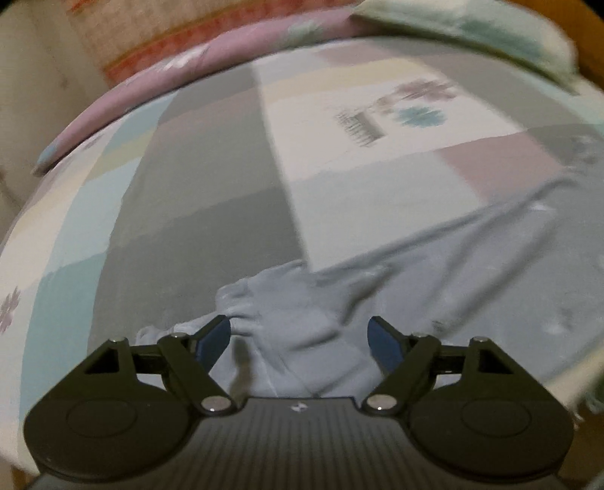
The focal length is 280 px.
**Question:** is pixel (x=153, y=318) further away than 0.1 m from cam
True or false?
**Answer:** true

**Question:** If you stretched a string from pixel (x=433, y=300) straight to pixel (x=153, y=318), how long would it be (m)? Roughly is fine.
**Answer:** 0.23 m

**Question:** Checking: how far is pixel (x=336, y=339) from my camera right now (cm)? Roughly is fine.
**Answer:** 18 cm

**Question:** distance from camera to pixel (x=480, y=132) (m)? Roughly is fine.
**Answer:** 0.29 m

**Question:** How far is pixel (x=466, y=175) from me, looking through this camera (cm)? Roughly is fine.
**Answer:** 24 cm

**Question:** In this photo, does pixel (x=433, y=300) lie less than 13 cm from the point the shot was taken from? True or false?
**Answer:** false

